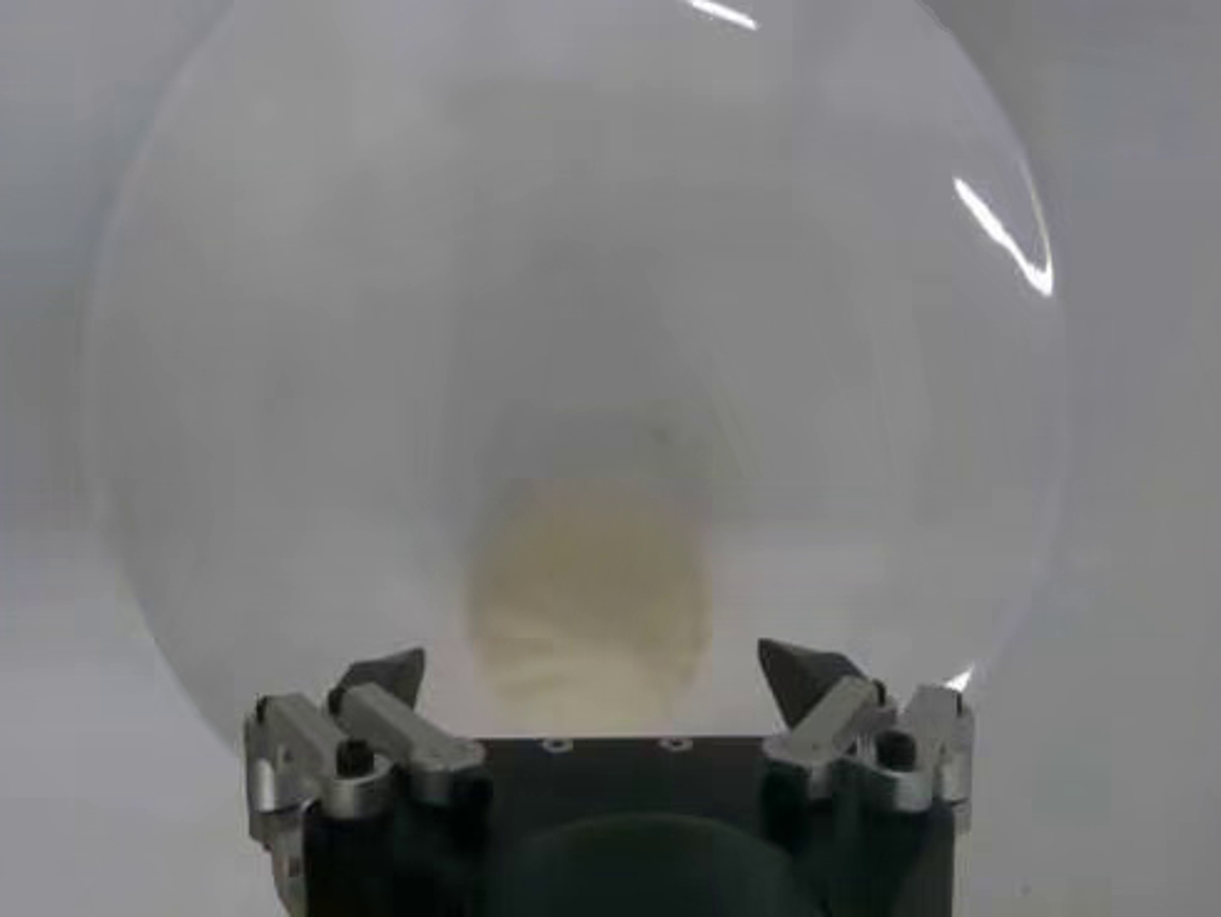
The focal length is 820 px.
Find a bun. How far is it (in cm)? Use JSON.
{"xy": [591, 594], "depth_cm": 27.6}
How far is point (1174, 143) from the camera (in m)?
0.312
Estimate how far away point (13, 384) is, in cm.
23.6
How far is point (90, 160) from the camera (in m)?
0.234
